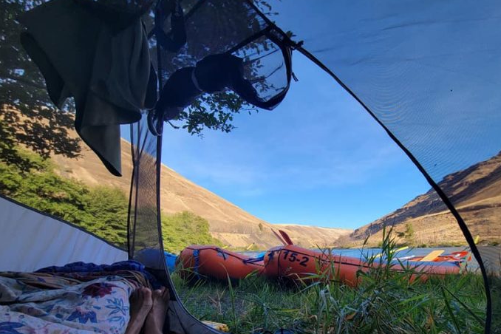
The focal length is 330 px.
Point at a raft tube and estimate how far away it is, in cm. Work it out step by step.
Location: (349, 266)
Opposite edges: (264, 264), (462, 266)
Apparent span = √((462 − 264)² + (266 − 264)²) = 198 px
Physical span ≈ 270.0 cm
Distance from the camera = focal length × physical span ÷ apparent span = 330 × 270.0 ÷ 198 = 450.0 cm
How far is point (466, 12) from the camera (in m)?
1.864
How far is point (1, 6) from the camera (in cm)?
327.8
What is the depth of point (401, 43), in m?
2.092
